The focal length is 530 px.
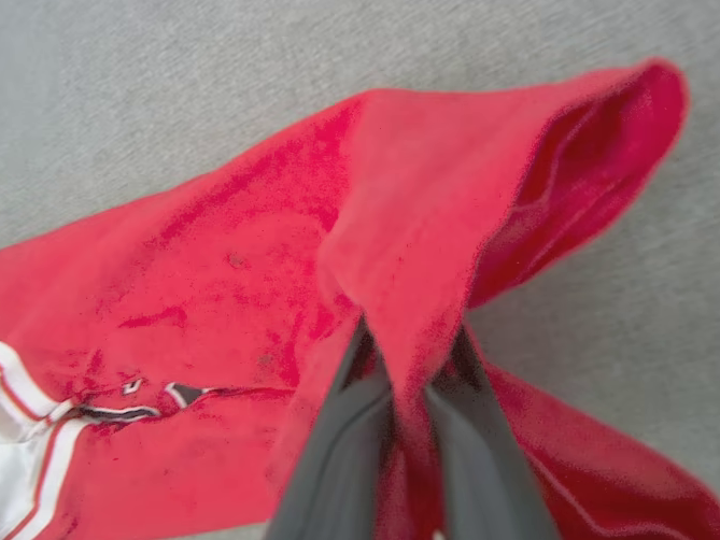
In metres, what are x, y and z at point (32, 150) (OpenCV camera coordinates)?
(-0.187, -0.069, 0.313)

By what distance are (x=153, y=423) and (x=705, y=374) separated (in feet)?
0.722

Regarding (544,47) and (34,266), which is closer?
(544,47)

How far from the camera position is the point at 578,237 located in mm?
151

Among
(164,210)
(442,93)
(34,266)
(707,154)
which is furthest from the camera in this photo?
(34,266)

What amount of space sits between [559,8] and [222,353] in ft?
0.573

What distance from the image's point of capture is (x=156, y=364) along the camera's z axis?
237 mm

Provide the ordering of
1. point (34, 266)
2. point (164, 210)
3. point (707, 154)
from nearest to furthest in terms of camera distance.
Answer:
point (707, 154), point (164, 210), point (34, 266)

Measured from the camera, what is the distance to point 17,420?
0.964ft

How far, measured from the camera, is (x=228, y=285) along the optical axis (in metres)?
0.218

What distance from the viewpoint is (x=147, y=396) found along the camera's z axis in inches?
9.72

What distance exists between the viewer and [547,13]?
0.518ft

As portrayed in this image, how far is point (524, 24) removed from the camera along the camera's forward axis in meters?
0.161

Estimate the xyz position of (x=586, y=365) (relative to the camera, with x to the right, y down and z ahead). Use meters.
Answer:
(0.069, 0.029, 0.155)

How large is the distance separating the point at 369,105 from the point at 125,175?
0.143 m

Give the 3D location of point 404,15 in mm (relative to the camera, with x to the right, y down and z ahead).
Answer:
(15, -89, 183)

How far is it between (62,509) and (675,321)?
30.8 cm

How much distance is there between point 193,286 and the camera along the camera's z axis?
22.8 cm

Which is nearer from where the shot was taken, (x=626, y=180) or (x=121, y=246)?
(x=626, y=180)

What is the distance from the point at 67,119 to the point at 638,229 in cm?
28.8

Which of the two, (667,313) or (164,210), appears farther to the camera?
(164,210)

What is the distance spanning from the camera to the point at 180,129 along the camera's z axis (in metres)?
0.240

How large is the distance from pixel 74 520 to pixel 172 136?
0.210 m
